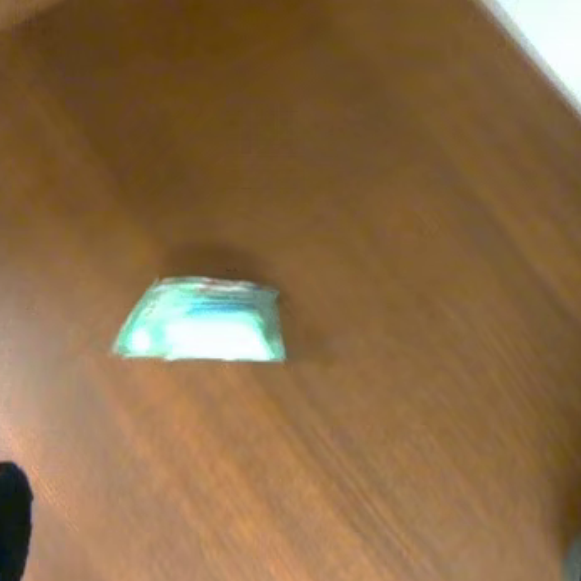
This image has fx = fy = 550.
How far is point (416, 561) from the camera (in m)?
0.44
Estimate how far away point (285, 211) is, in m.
0.49
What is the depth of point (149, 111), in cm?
49.6
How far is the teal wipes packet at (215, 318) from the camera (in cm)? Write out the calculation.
Actual size: about 11.6 cm
Endpoints: (130, 316), (279, 320)
Size in the image = sqrt((279 - 130)^2 + (320 - 316)^2) = 149 px
Depth = focal length * actual size / size in the image = 550 * 11.6 / 149 = 42.8 cm
